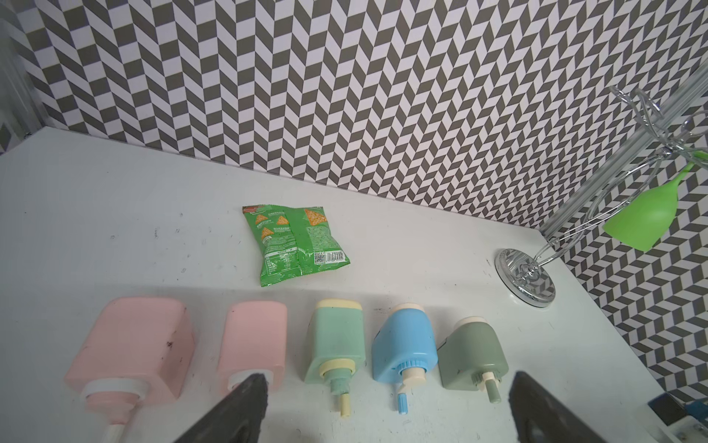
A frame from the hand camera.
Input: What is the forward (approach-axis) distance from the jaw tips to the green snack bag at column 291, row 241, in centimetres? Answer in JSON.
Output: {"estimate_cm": 25.7}
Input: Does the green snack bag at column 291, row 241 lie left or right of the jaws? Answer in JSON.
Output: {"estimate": "left"}
